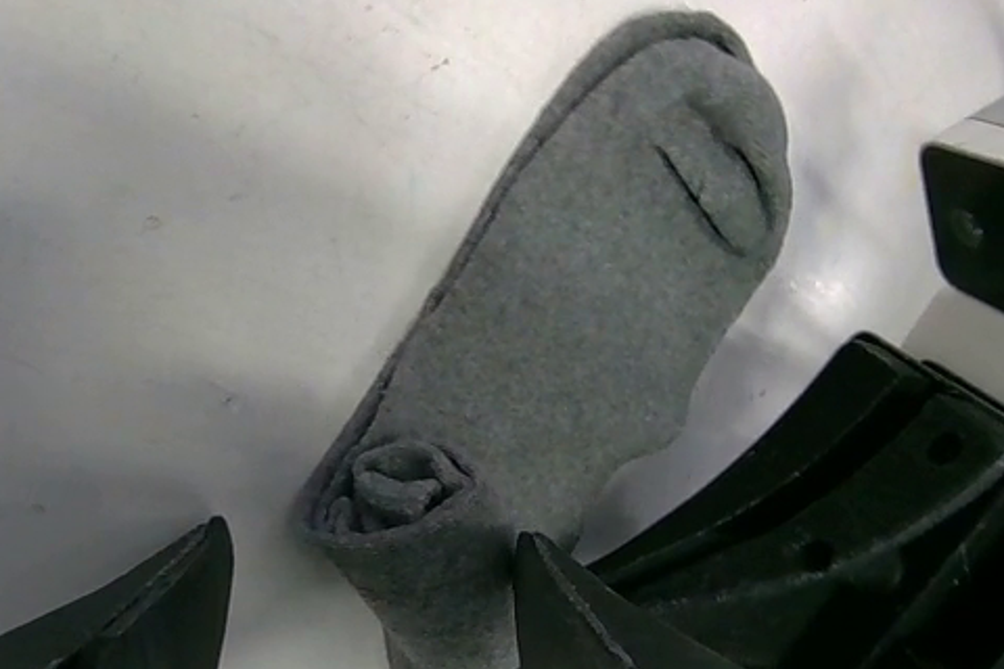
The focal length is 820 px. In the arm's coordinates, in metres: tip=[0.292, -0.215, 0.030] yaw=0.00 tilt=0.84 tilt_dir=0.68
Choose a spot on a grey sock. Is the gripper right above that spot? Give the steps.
Grey sock: at (626, 233)
Where the gripper would land: (325, 517)
Gap right in the picture ≈ 0.083 m
Gap up in the picture ≈ 0.048 m
Picture right, in the arm's axes = (cos(yaw), sin(yaw)) = (cos(0.00), sin(0.00)) = (1.000, 0.000)
Picture up, in the arm's axes = (-sin(yaw), cos(yaw)) = (0.000, 1.000)
Move = gap right × picture right + gap up × picture up = 0.083 × (1.000, 0.000) + 0.048 × (0.000, 1.000) = (0.083, 0.048) m
Goal = tip + move = (0.292, -0.215) + (0.083, 0.048) = (0.375, -0.167) m
Distance to move = √(0.083² + 0.048²) = 0.096 m
Lined up (within 0.02 m)? 0.096 ≥ 0.02, so no
